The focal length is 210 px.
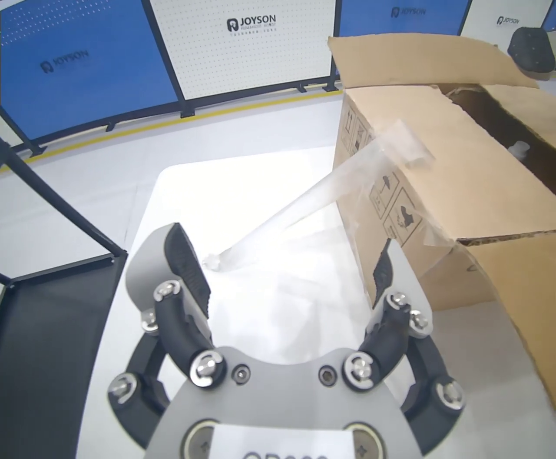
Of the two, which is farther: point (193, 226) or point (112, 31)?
point (112, 31)

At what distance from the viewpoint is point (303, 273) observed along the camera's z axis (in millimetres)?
281

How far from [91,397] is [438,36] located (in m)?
0.655

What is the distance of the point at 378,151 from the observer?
0.564 feet

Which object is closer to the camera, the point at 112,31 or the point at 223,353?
the point at 223,353

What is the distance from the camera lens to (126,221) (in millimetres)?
1178

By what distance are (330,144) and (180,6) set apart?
4.939ft

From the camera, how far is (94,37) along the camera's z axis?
137.1cm

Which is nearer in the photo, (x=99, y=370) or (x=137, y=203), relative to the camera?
(x=99, y=370)

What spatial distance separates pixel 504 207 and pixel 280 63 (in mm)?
2291

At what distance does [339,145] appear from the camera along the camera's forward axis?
0.986ft

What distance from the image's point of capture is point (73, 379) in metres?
0.378

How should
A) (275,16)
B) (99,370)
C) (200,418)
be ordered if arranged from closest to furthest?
1. (200,418)
2. (99,370)
3. (275,16)

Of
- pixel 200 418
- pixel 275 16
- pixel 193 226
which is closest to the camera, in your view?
pixel 200 418

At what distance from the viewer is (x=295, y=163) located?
0.423 metres

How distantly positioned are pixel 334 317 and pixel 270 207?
0.198 meters

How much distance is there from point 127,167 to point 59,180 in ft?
1.781

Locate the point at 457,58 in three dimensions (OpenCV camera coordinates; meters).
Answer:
(0.245, -0.242, 0.264)

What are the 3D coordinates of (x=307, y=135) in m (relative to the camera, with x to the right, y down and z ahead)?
(0.189, -0.744, 1.630)

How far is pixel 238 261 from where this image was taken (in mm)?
292

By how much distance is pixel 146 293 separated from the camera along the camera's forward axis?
7.6 centimetres

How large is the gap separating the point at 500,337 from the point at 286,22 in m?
2.329

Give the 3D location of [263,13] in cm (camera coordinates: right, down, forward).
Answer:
(-16.4, -172.0, 154.9)
